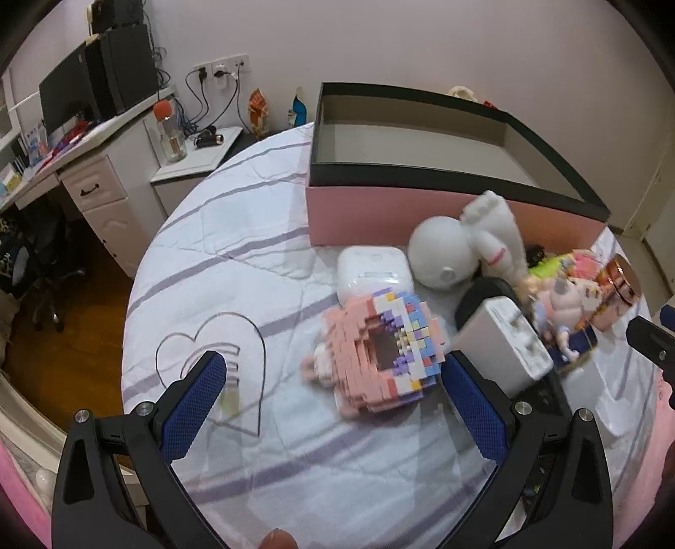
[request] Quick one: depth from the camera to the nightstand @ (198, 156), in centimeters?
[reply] Around 82.2 centimeters
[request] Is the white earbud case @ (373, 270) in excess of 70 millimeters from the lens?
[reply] Yes
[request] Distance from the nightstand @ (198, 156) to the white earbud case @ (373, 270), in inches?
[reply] Around 38.5 inches
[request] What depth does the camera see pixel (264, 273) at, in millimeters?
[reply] Around 154 millimeters
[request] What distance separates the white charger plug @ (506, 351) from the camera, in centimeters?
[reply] Around 8.2 centimeters
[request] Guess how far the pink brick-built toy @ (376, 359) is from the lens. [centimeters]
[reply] Around 10.5 centimeters
